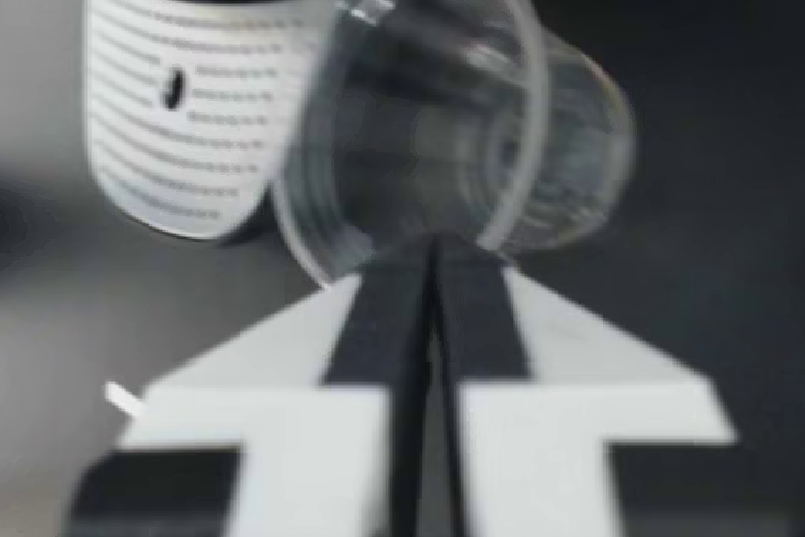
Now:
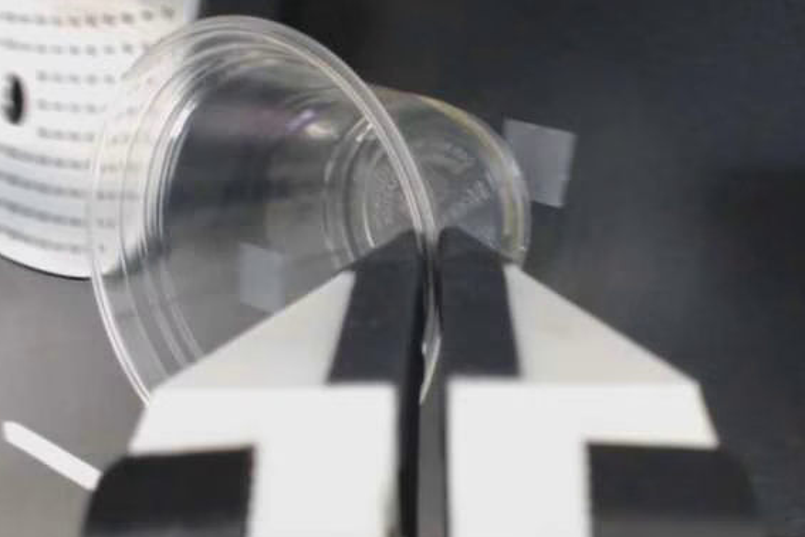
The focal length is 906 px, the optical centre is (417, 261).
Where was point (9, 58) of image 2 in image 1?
[176, 55]
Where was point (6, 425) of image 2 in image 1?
[109, 386]
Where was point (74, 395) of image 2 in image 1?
[175, 359]
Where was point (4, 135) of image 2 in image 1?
[160, 118]
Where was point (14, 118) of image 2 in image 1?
[171, 104]
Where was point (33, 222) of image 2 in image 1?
[171, 192]
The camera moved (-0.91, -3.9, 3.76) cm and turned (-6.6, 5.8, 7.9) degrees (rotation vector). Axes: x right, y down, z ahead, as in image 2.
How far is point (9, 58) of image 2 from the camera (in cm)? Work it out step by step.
Match in image 1: (176, 55)
Lens distortion: small
Corrected for the turn = (176, 55) rotated by (6.6, -5.8, -7.9) degrees = (29, -23)
Disparity in y = -23 - 58 = -81 px
Pixels from centre = -23 - 261 = -284 px
Depth = (focal length * move down - pixels from centre * move ahead) / disparity = (906 * (-3.9) - (-284) * 3.76) / (-81) = (-3533.4 - (-1067.84)) / (-81) = -2465.56 / (-81) = 30.4 cm
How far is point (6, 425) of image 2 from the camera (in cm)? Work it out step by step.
Match in image 1: (109, 386)
Lens distortion: small
Corrected for the turn = (109, 386) rotated by (6.6, -5.8, -7.9) degrees = (21, 333)
Disparity in y = 333 - 425 = -92 px
Pixels from centre = 333 - 261 = 72 px
Depth = (focal length * move down - pixels from centre * move ahead) / disparity = (906 * (-3.9) - 72 * 3.76) / (-92) = (-3533.4 - 270.72) / (-92) = -3804.12 / (-92) = 41.3 cm
